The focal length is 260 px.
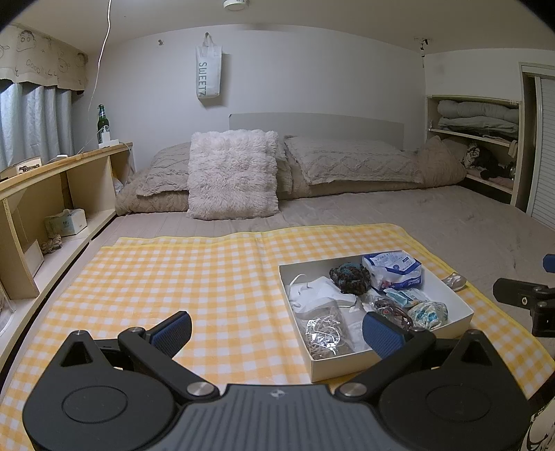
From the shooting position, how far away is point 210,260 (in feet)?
2.226

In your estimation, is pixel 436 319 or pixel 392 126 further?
pixel 392 126

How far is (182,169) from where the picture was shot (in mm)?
1007

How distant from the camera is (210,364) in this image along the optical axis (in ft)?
1.191

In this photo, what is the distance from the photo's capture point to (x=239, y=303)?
20.41 inches

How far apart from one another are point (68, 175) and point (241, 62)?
3.460 ft

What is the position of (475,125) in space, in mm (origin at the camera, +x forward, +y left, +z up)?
(1076, -1203, 776)

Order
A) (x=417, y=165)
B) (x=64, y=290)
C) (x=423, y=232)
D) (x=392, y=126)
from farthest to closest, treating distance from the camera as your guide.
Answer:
(x=392, y=126) > (x=417, y=165) > (x=423, y=232) > (x=64, y=290)

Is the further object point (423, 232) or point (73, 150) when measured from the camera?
point (73, 150)

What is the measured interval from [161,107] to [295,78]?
0.762m

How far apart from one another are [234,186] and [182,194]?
0.827 ft

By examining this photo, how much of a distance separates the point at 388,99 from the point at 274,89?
0.768 m

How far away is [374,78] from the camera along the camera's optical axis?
4.224 feet

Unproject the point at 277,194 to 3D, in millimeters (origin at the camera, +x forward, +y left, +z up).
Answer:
(1117, 0, 256)

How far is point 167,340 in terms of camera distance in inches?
4.29

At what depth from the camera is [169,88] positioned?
1095mm

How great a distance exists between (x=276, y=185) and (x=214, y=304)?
62.5cm

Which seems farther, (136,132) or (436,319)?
(136,132)

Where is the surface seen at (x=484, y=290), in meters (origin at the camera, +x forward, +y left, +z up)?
(0.480, -0.511, -0.092)

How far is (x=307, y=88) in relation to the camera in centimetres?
126.3

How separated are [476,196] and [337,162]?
0.864 meters

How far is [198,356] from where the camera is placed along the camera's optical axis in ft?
1.242

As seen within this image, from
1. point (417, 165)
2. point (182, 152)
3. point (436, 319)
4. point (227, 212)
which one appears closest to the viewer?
point (436, 319)
